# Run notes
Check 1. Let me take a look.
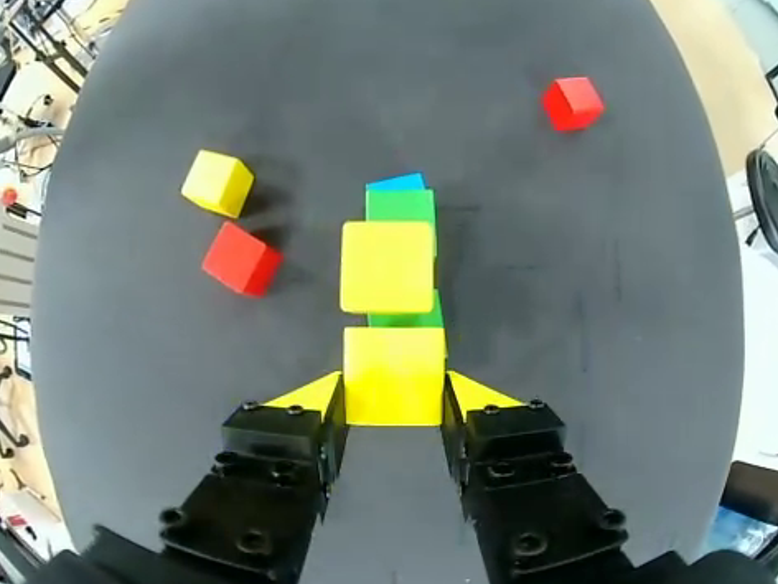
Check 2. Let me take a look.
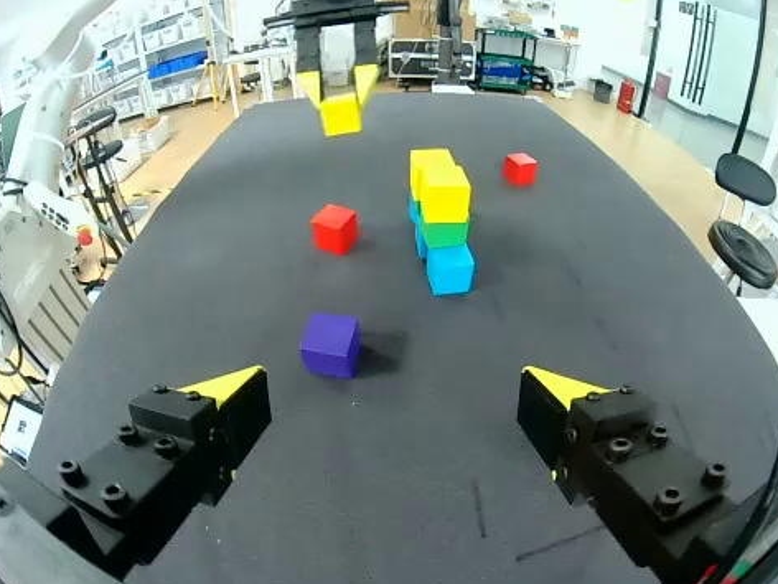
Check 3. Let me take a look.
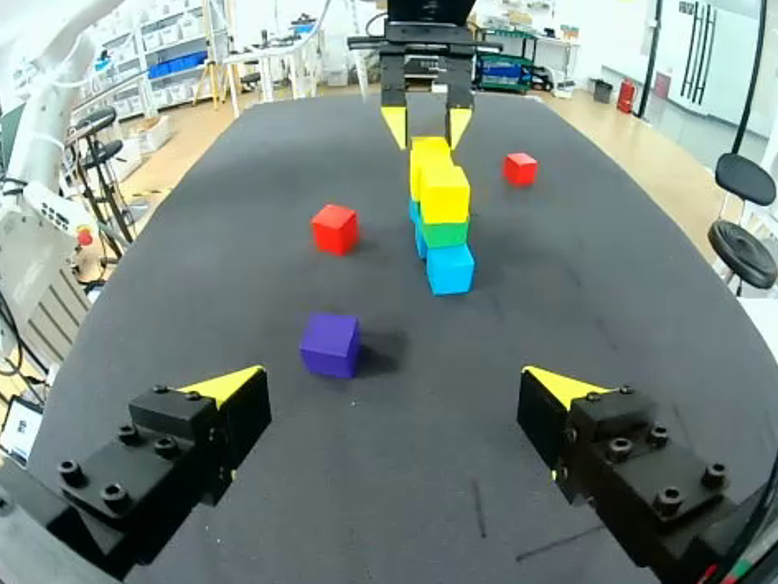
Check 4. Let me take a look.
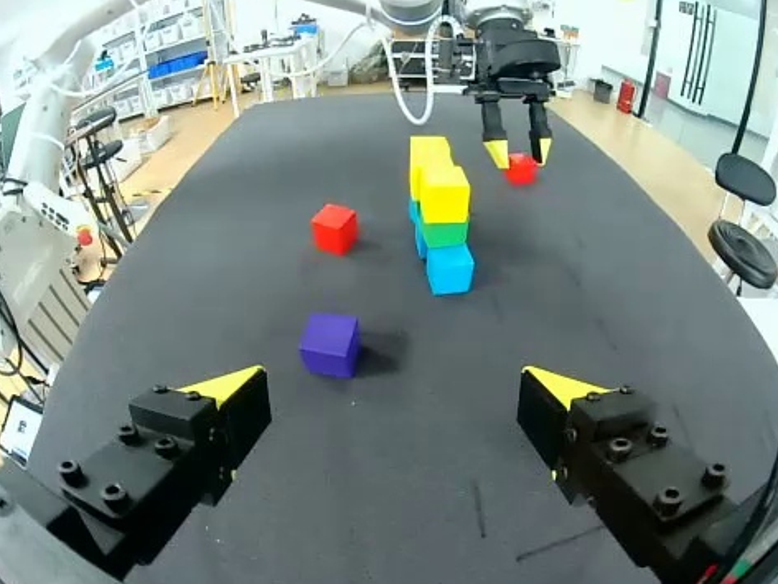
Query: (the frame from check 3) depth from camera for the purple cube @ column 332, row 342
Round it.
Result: In camera coordinates, the purple cube @ column 332, row 342 has a depth of 8 inches.
